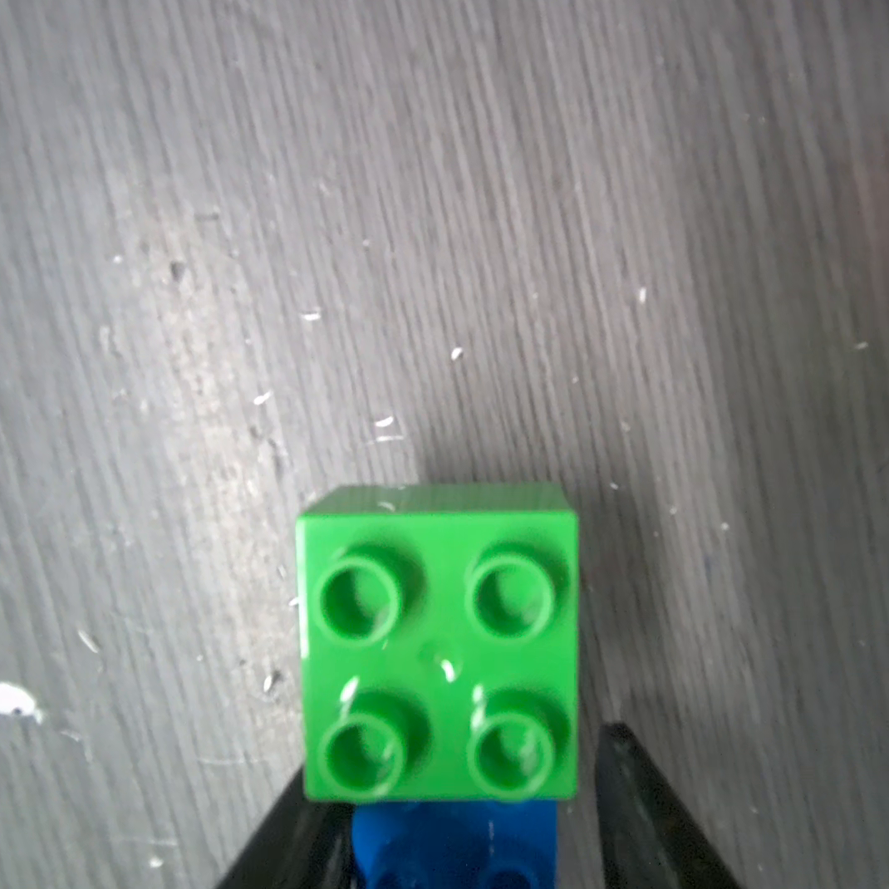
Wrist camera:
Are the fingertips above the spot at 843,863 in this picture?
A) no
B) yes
B)
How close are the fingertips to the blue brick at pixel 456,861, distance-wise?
21 millimeters
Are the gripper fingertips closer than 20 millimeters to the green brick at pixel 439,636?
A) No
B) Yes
A)
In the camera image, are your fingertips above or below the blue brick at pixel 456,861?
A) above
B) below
A)
